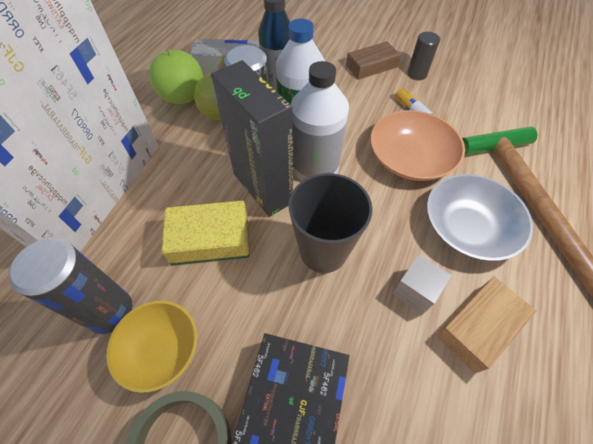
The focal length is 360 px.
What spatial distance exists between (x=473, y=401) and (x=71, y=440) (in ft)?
1.313

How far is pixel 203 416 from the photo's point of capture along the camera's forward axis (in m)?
0.356

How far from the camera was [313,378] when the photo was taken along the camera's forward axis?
0.343 m

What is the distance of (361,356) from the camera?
0.386 meters

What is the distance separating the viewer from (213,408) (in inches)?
13.33

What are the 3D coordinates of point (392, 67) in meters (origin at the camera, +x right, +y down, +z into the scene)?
(0.172, -0.278, 0.638)

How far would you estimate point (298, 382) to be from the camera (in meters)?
0.341

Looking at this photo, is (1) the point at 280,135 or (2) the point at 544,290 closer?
(1) the point at 280,135

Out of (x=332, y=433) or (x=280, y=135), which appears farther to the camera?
(x=280, y=135)

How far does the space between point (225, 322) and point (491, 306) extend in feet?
0.957

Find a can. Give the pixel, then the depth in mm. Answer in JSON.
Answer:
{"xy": [69, 285], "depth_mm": 300}

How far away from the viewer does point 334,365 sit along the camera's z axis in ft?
1.146

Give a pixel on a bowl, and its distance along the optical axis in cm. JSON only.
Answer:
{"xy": [417, 145], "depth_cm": 54.1}

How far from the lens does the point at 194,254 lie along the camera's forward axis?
0.422 metres

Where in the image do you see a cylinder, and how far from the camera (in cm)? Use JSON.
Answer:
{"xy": [423, 55], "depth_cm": 58.6}

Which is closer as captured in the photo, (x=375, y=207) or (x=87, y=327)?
(x=87, y=327)

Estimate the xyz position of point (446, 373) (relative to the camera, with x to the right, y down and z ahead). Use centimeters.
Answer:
(15.9, 16.0, 37.7)

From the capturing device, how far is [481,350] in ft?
1.177

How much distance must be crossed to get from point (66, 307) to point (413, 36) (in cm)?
72.5

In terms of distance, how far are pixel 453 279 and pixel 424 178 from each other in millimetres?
135
